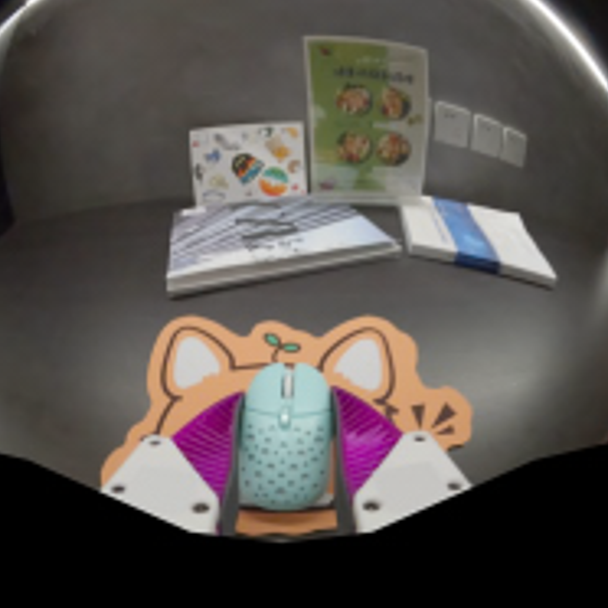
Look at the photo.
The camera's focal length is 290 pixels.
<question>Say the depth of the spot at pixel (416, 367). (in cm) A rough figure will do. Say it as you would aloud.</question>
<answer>twenty-four centimetres</answer>
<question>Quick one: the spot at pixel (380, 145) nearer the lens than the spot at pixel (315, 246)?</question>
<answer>no</answer>
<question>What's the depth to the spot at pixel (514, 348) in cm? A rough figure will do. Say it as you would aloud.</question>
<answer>twenty-six centimetres</answer>
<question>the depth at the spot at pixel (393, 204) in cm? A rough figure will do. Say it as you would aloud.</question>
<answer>forty-nine centimetres</answer>
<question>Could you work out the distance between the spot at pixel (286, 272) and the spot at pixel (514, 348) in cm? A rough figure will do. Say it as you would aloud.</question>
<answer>twenty-nine centimetres</answer>
